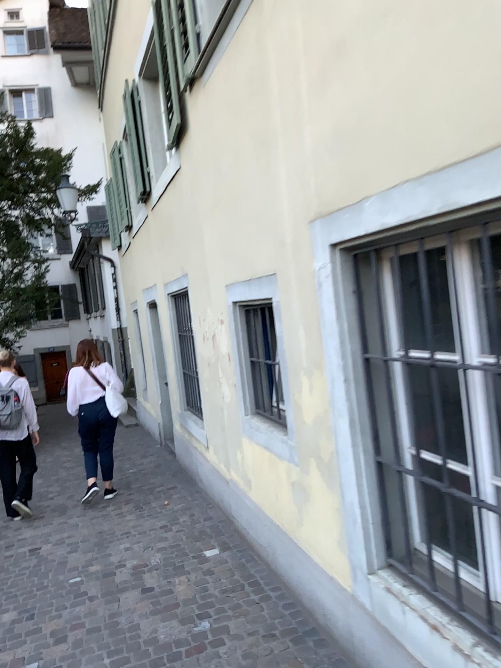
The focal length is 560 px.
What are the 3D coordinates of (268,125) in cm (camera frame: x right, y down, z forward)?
(9, -98, 271)

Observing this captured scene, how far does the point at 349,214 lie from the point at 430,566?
1.36m

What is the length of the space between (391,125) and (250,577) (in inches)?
111

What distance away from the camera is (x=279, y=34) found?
2471mm

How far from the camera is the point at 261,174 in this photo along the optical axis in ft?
9.49

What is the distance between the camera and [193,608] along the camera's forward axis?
314 cm

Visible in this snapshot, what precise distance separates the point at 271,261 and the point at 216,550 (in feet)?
7.26

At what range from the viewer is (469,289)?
5.81ft

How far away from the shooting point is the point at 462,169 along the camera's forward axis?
1.46 meters

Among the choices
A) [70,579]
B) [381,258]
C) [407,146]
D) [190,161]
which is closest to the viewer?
[407,146]

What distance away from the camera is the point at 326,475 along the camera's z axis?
254 cm

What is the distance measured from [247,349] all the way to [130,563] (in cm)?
172

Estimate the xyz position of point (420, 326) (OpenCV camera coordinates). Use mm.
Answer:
(642, -2, 2088)

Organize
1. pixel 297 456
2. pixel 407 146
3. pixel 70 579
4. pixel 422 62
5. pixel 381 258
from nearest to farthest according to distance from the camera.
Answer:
pixel 422 62, pixel 407 146, pixel 381 258, pixel 297 456, pixel 70 579

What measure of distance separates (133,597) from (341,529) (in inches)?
65.0

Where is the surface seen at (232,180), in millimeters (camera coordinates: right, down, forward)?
(-104, -892, 3377)

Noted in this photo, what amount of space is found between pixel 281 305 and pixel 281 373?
39 centimetres

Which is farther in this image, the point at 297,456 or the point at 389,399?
the point at 297,456

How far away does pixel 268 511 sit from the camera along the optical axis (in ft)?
11.5

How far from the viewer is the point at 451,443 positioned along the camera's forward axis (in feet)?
6.57

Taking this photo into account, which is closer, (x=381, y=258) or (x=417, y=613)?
(x=417, y=613)

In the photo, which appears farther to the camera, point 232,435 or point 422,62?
point 232,435

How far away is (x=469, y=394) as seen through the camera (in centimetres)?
178
